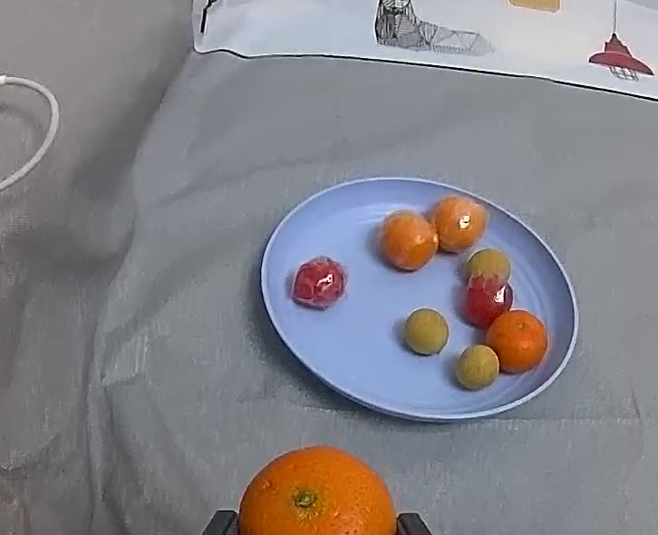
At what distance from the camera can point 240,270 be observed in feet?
1.41

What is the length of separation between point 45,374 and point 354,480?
217 mm

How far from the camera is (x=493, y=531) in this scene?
32.6 centimetres

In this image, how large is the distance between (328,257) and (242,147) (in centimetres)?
16.3

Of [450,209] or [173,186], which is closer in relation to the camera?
[450,209]

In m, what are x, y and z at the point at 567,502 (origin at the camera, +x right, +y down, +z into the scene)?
(0.132, 0.126, 0.338)

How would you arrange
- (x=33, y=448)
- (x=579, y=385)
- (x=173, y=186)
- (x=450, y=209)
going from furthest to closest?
(x=173, y=186) > (x=450, y=209) > (x=579, y=385) > (x=33, y=448)

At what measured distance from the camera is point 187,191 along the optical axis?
48.6cm

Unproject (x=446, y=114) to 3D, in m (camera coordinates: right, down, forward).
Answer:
(0.104, -0.138, 0.587)

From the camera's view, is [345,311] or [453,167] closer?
[345,311]

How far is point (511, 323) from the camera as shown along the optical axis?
15.29 inches

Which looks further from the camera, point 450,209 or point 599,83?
point 599,83

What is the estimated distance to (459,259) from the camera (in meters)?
0.45

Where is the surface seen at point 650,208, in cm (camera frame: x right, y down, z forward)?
(27.0, -5.7, 52.4)

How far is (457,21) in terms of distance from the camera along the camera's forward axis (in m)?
0.70

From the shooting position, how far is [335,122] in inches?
22.25

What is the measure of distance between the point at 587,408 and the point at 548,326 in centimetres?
5.8

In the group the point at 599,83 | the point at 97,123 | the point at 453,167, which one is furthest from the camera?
the point at 599,83

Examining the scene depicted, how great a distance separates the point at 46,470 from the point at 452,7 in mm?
628

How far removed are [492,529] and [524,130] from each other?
37.7 centimetres

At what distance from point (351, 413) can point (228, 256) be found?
0.452 ft

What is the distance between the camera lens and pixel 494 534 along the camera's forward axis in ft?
1.07

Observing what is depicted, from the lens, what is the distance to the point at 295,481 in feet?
0.44
